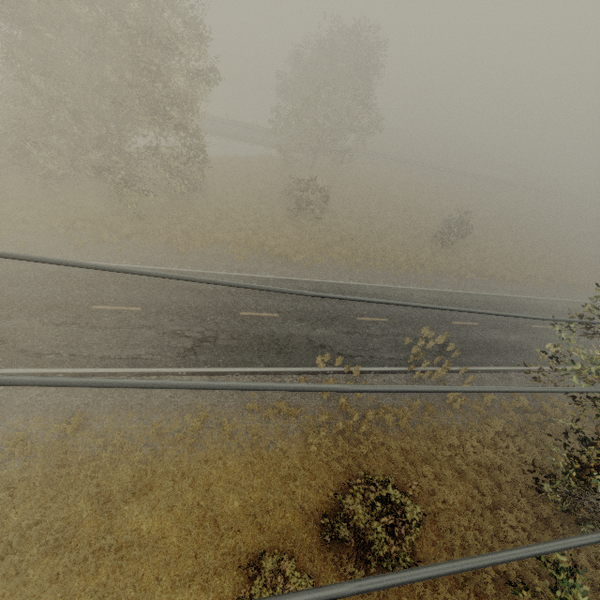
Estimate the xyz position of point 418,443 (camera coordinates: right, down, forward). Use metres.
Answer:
(5.76, 6.99, 14.56)

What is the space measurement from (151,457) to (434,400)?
1397 centimetres

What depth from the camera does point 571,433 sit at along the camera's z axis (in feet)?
54.7

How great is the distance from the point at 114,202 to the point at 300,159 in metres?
23.4

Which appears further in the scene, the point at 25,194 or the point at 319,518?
the point at 25,194

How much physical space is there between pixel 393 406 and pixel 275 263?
12218 mm

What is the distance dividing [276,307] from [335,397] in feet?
20.6

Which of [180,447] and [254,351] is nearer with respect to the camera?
[180,447]

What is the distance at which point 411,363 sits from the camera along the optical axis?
17734 mm

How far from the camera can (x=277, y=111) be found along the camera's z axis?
1256 inches

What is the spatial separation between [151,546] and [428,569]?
11.2 m

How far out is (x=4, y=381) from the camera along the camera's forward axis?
188 cm

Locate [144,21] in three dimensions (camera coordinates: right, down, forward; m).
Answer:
(-7.75, -13.93, 14.98)

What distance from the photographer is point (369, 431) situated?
14305mm

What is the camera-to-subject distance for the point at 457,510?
12805 mm

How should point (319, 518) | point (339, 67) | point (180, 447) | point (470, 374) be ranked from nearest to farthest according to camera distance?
point (319, 518)
point (180, 447)
point (470, 374)
point (339, 67)

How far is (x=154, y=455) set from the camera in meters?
11.6

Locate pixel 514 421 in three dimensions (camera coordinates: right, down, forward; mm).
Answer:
(11838, 6709, 16578)

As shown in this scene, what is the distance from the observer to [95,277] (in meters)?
16.7

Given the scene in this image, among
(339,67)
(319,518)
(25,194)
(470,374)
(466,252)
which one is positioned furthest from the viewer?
(466,252)

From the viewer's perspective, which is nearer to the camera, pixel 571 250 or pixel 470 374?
pixel 470 374
